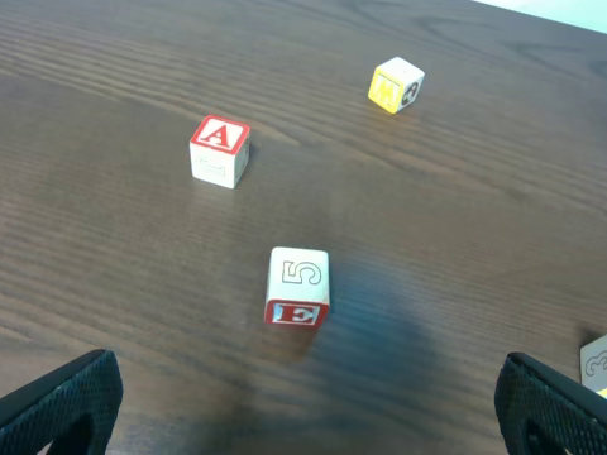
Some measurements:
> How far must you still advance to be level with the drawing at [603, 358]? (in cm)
9.3 cm
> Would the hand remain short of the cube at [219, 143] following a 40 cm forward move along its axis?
no
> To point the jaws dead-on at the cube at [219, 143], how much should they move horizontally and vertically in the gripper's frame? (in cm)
left by 5.2 cm and up by 0.8 cm
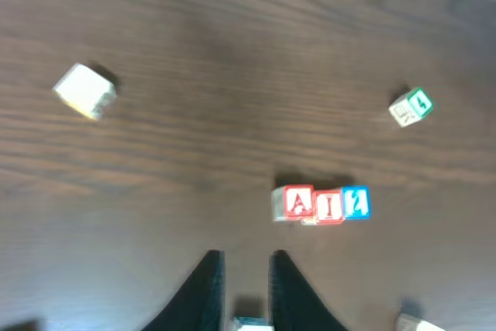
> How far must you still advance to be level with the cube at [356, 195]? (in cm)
19.5 cm
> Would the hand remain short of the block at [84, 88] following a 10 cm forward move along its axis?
yes
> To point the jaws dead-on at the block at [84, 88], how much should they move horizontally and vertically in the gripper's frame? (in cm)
left by 13.3 cm and up by 0.2 cm
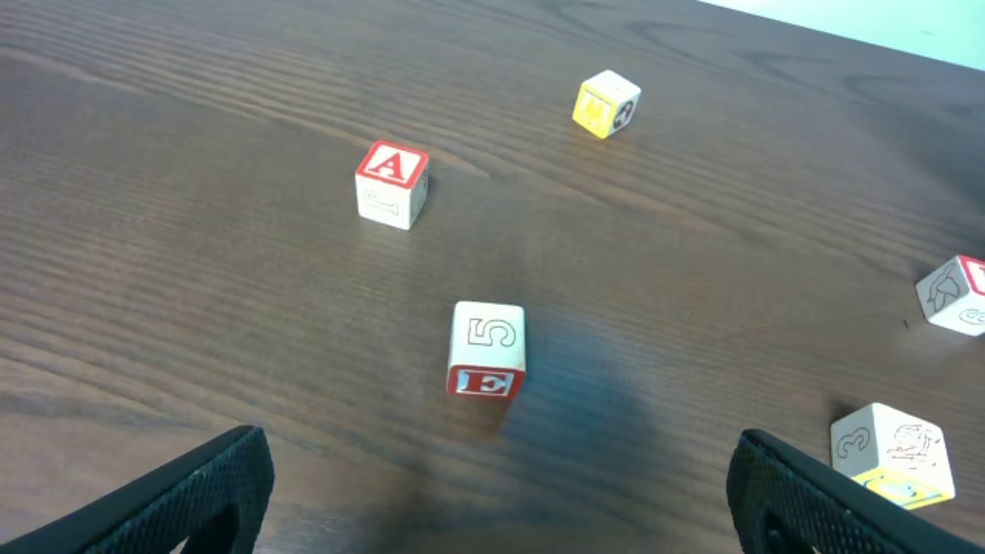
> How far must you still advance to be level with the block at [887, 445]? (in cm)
8.2 cm
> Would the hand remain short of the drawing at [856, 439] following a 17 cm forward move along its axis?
no
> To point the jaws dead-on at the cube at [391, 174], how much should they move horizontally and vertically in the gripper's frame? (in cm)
left by 5.2 cm and up by 0.8 cm
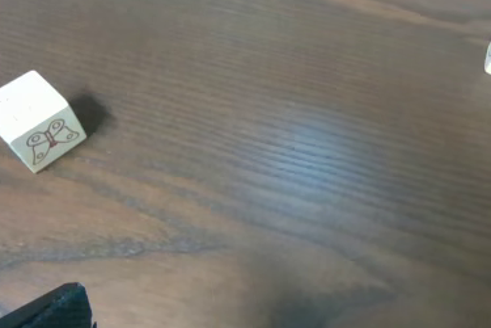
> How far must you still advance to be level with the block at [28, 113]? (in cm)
10.9 cm
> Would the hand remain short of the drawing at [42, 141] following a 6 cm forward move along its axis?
yes
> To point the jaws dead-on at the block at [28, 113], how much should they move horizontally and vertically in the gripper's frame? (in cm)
left by 11.9 cm and up by 1.1 cm
